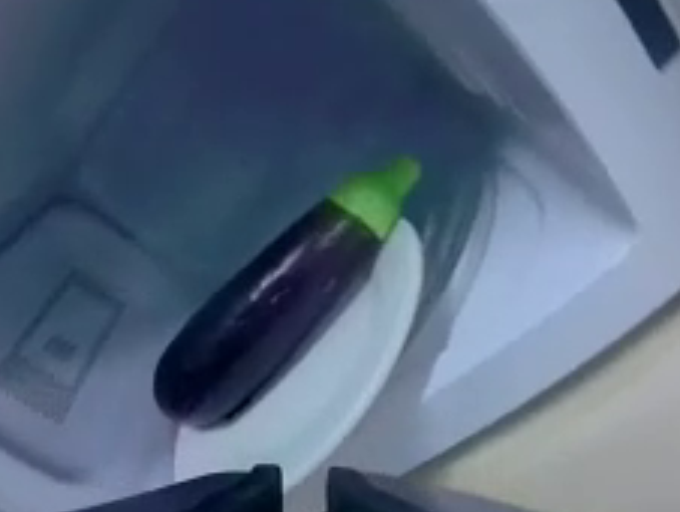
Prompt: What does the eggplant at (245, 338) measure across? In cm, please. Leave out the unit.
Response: 4.1

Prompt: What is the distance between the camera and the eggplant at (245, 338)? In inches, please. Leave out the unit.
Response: 7.2

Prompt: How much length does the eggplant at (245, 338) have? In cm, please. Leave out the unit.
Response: 16.0

